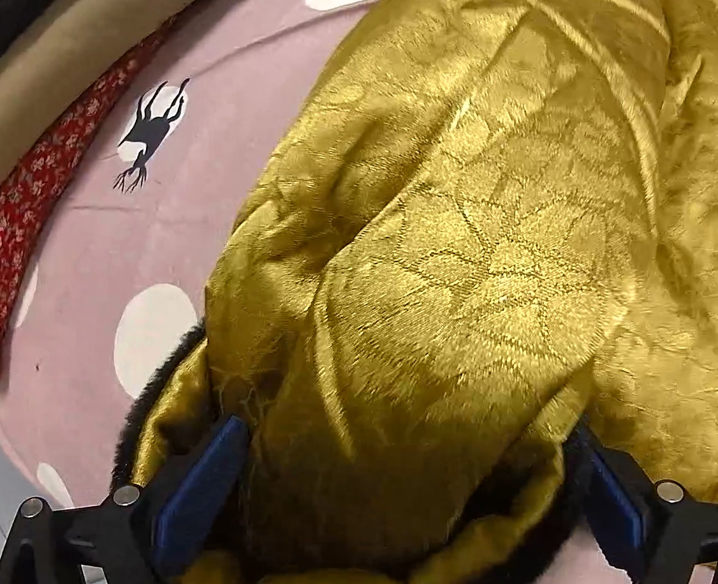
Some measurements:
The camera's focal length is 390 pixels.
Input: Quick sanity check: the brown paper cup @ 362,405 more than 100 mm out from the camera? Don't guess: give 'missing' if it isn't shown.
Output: missing
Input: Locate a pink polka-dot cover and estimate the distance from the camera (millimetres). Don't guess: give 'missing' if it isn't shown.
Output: 101,230, 230 mm
